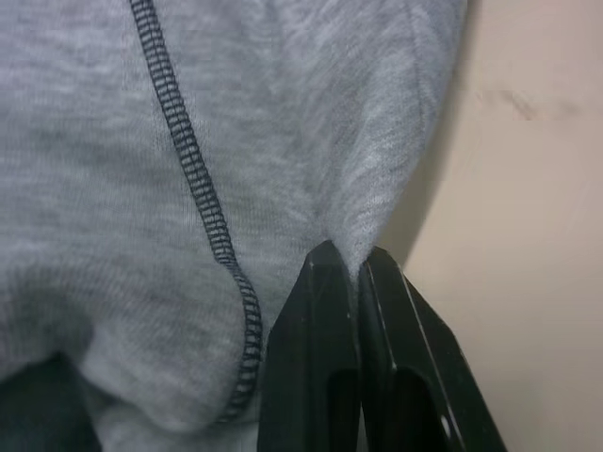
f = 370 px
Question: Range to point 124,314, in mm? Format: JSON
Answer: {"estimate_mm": 68}

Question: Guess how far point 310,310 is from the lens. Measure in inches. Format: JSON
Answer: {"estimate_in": 2.6}

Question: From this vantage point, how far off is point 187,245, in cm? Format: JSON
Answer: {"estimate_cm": 8.7}

